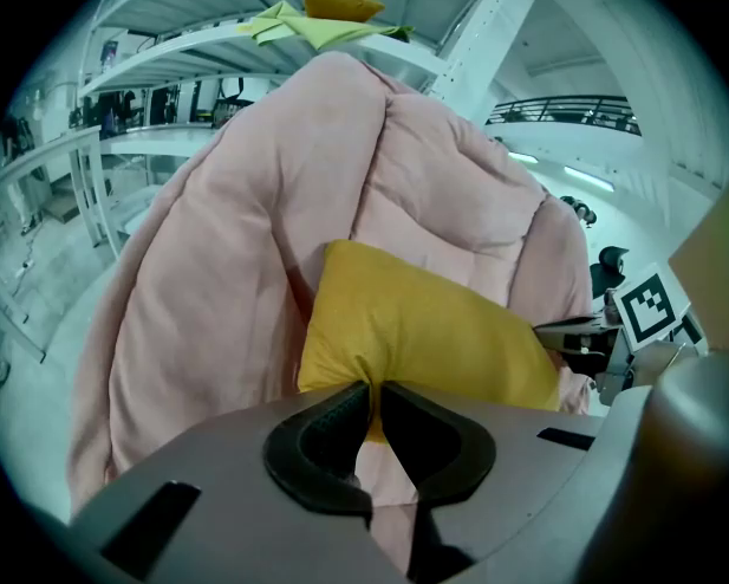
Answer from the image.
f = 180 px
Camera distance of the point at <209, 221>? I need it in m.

About 0.093 meters

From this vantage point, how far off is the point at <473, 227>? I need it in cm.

About 26.6 centimeters

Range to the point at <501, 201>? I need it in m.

About 0.244 meters

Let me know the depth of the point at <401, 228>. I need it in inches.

About 10.2 inches

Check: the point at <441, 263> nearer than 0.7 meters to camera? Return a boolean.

True

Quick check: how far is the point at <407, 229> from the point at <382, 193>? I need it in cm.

About 6.7 centimeters

